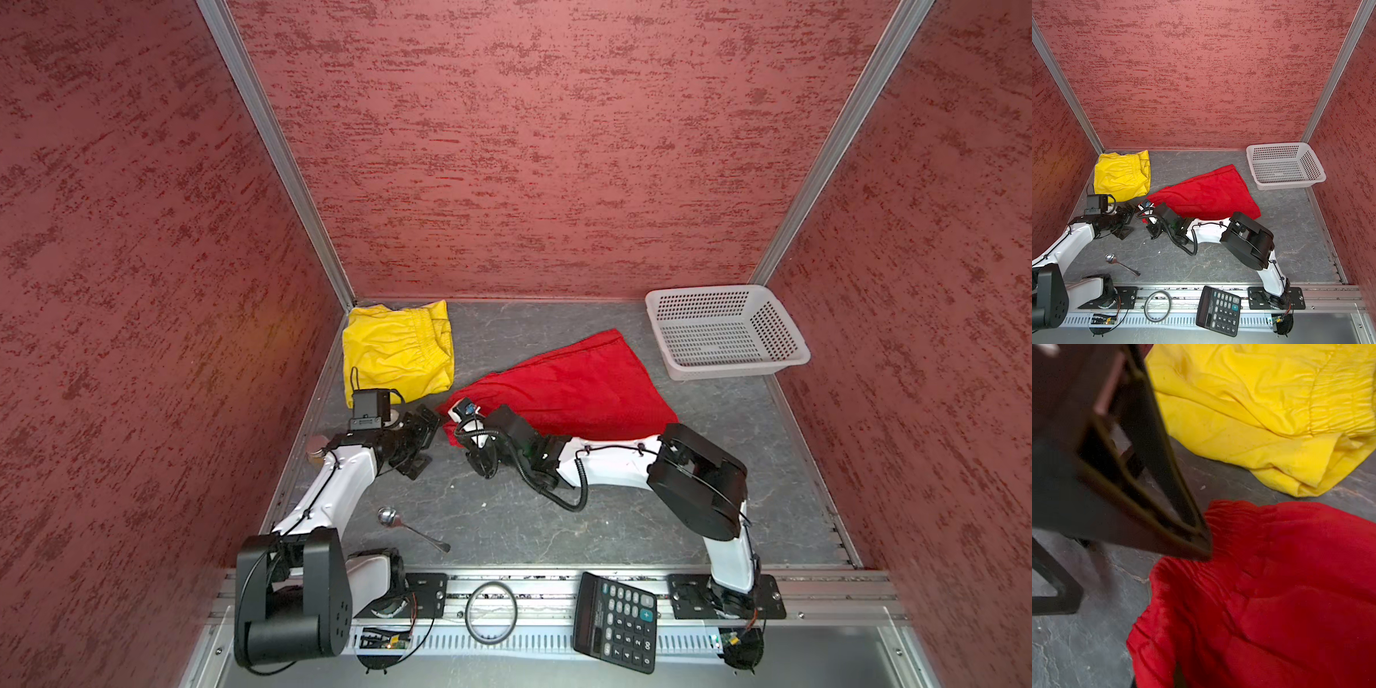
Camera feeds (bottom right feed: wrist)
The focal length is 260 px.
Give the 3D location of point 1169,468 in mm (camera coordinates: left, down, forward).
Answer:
(13, -16, 95)

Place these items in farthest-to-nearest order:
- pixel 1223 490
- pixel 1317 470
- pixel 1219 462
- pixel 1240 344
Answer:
pixel 1240 344 → pixel 1219 462 → pixel 1223 490 → pixel 1317 470

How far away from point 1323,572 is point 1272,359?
237 millimetres

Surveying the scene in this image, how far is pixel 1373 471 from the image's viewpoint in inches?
10.99

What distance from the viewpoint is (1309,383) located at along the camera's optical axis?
0.927ft

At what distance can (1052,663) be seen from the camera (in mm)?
160

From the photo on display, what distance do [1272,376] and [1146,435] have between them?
0.254 m

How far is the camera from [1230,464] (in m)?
0.274

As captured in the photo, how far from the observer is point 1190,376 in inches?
12.09

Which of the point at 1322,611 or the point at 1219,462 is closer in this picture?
the point at 1322,611

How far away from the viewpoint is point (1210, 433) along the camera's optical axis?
0.276m

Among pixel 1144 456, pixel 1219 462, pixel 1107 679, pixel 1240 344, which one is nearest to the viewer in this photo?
pixel 1144 456

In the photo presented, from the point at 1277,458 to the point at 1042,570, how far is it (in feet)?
0.639

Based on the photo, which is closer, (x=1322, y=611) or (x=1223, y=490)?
(x=1322, y=611)

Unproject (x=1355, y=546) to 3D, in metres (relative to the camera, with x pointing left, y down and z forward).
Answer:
(-0.085, 0.017, 0.172)

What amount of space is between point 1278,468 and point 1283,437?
0.058 metres

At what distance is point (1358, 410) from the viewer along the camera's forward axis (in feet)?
0.843

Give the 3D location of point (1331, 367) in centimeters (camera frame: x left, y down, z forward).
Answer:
(-11.9, -13.4, 28.8)

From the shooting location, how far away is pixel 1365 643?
140 millimetres

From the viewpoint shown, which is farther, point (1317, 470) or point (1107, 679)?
point (1317, 470)

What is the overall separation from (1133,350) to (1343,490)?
0.775 ft

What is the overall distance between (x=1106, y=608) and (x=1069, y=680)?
0.164 feet

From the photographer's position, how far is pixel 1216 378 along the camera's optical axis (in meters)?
0.304
